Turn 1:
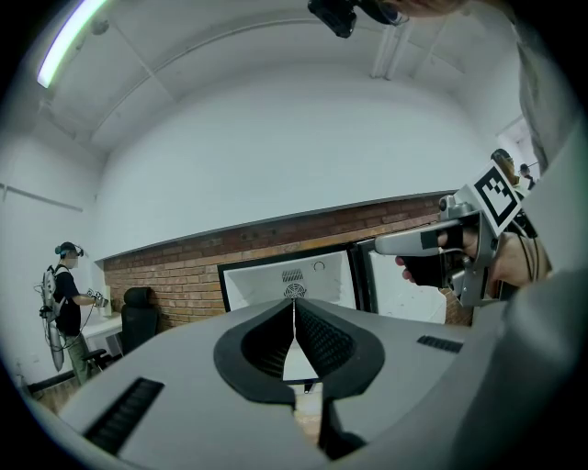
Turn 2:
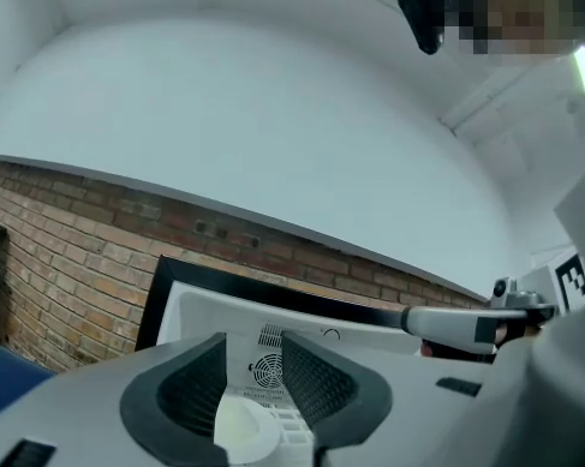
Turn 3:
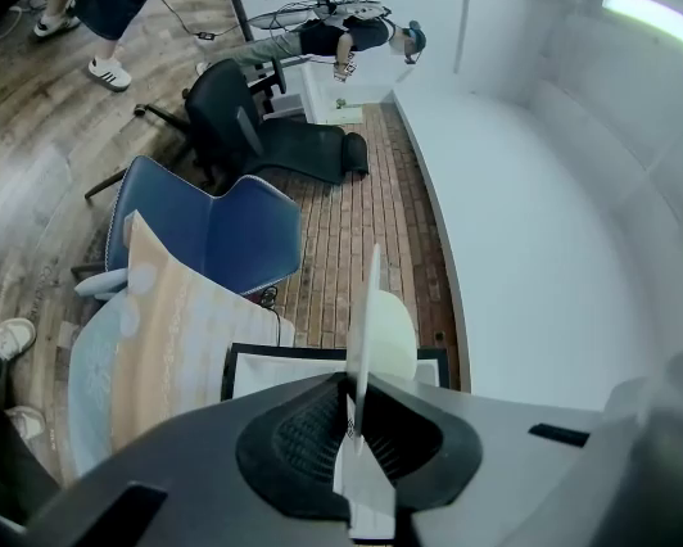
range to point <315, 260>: 94.7 cm.
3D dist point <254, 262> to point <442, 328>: 77.7 cm.
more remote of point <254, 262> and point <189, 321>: Point <254, 262>.
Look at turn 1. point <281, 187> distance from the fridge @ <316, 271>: 46.0 cm.
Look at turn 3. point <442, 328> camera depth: 72.5 cm.
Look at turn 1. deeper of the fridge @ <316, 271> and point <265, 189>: Point <265, 189>.
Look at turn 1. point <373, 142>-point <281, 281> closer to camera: Point <281, 281>.
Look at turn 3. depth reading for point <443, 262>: 84.7 cm.
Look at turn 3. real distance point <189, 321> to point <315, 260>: 67.0 cm.
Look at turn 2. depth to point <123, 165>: 38.2 cm.
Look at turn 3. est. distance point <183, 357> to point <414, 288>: 81.9 cm.
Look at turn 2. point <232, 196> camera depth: 47.6 cm.
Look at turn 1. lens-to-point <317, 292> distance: 55.4 cm.
